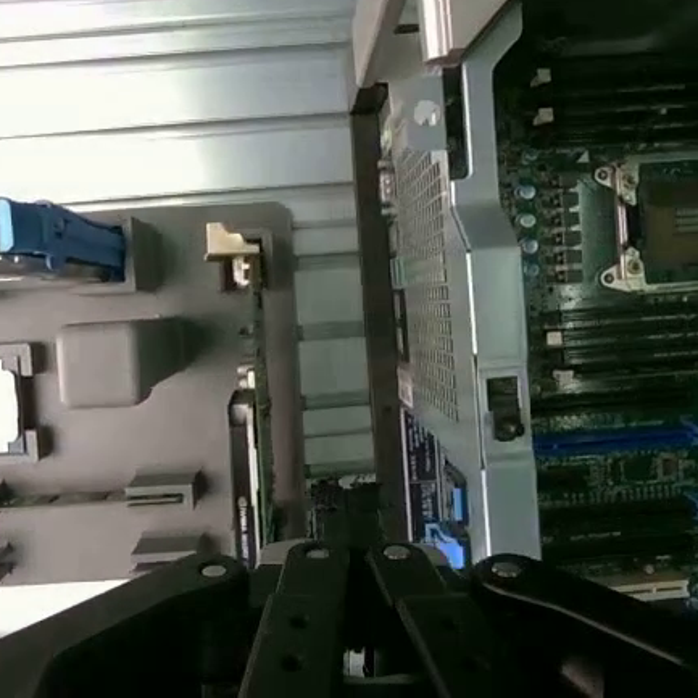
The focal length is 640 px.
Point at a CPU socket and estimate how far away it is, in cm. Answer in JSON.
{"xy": [689, 207], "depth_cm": 34.2}
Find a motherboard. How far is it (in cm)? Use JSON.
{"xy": [663, 178], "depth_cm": 34.1}
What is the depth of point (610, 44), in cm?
33.3
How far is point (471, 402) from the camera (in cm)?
20.1
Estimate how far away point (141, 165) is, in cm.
35.8
